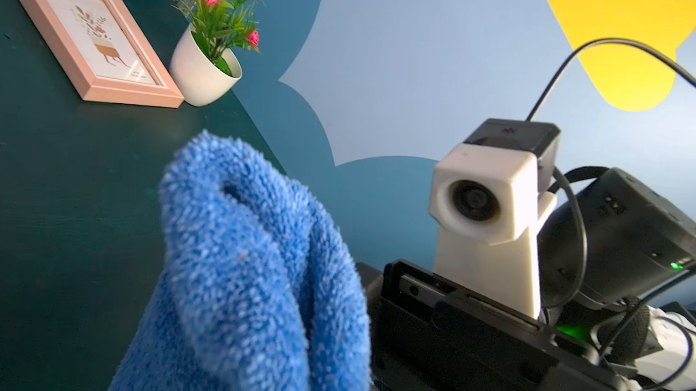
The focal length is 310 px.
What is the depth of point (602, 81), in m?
0.449
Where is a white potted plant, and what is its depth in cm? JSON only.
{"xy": [222, 25], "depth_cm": 39.9}
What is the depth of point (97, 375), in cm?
21.9
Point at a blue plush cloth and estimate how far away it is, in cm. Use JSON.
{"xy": [243, 218], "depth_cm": 6.3}
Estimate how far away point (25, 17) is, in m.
0.317
